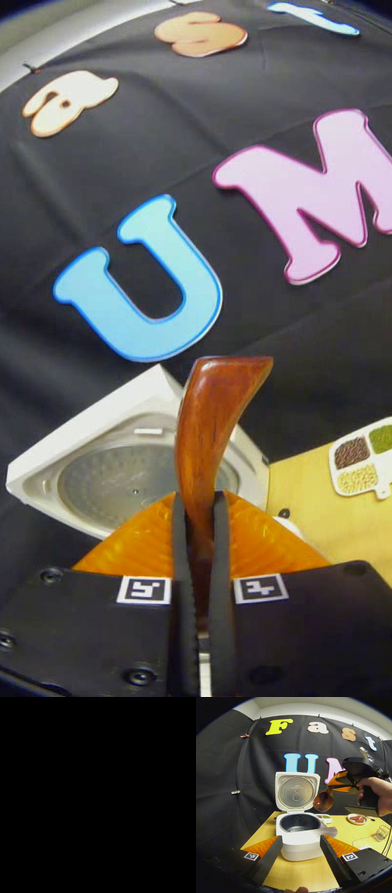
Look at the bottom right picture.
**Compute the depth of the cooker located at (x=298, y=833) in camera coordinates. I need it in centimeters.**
About 27.5 cm.

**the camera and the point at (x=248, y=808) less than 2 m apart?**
yes

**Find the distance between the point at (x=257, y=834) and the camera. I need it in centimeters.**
It's about 45.7 cm away.

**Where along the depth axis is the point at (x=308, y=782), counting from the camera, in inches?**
I'd estimate 18.0 in.

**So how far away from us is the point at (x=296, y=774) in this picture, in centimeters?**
About 41.7 cm from the camera.

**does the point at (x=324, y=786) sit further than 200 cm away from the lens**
no

